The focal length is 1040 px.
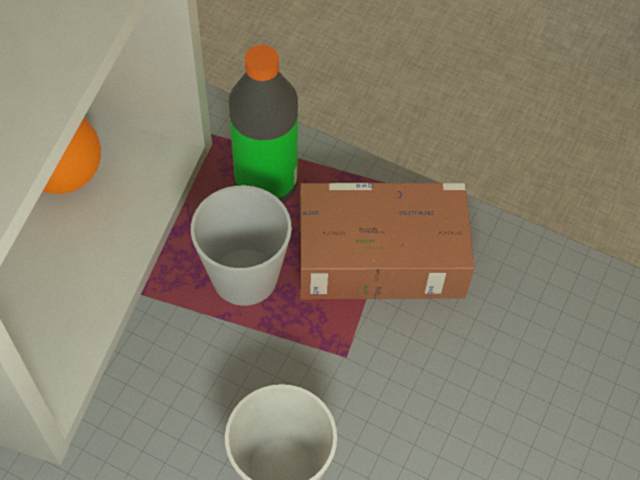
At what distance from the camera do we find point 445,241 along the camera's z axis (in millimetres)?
975

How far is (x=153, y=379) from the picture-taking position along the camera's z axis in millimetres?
962

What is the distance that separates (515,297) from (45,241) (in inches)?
18.13

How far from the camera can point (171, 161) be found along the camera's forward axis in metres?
1.07

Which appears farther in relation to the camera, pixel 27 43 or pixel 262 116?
pixel 262 116

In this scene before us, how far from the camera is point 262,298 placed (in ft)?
3.28

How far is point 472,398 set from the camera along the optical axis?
0.96 m

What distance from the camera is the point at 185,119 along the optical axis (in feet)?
3.43

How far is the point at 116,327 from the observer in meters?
0.97

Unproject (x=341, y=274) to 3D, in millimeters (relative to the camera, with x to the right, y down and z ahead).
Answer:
(20, 32, 966)

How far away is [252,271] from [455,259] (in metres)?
0.19

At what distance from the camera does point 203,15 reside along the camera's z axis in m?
2.26

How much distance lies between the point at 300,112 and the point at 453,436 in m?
1.28

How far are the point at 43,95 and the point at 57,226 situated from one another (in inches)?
12.05

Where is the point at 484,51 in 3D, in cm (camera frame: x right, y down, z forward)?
(35.1, -40.3, 222.9)

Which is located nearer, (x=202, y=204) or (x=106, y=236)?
(x=202, y=204)

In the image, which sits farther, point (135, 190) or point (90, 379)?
point (135, 190)

